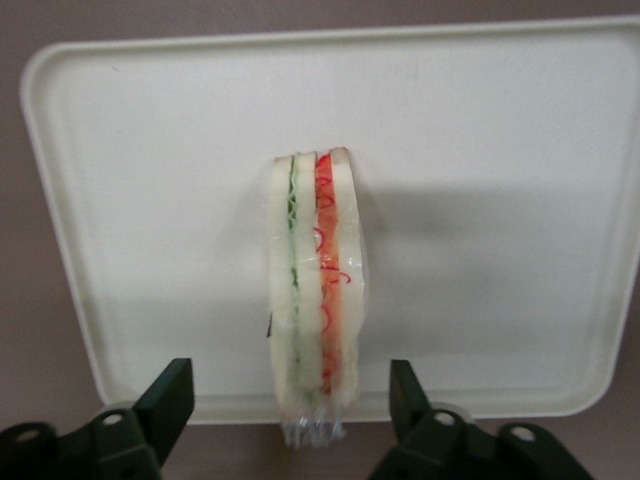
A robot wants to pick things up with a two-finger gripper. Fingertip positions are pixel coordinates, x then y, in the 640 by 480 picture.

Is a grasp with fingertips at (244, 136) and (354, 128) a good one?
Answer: No

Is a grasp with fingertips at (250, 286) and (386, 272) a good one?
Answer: Yes

